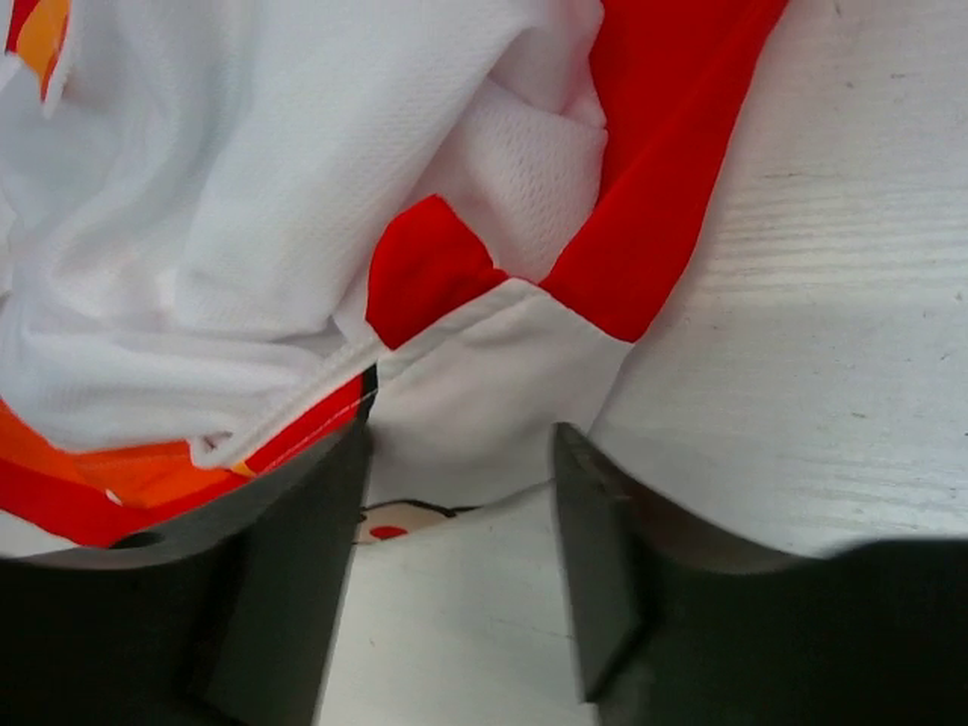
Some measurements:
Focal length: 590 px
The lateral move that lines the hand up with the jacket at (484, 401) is 6 millimeters to the right.
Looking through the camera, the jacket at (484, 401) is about 135 millimeters away.
